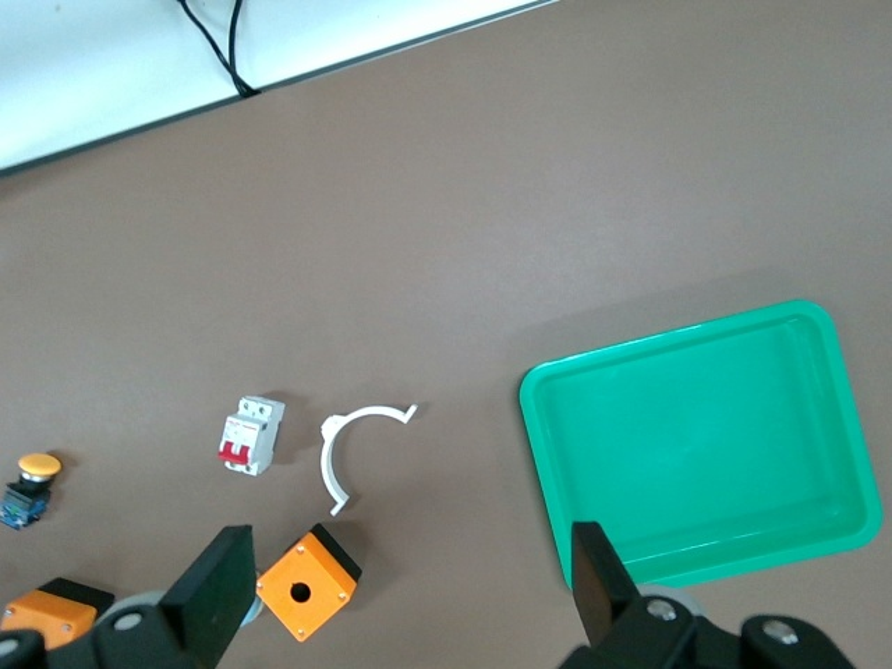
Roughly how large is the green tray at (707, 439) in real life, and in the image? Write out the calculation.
Actual size: about 33.1 cm
Edges: (544, 494), (857, 416)
Apparent size = sqrt((857 - 544)^2 + (494 - 416)^2) = 323 px
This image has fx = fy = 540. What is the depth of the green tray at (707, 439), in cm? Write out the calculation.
Depth = focal length * actual size / apparent size = 540 * 33.1 / 323 = 55.3 cm
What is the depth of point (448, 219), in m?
0.606
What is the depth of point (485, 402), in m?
0.605
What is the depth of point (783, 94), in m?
0.577
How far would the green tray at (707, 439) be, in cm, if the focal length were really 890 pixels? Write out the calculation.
Depth = focal length * actual size / apparent size = 890 * 33.1 / 323 = 91.2 cm
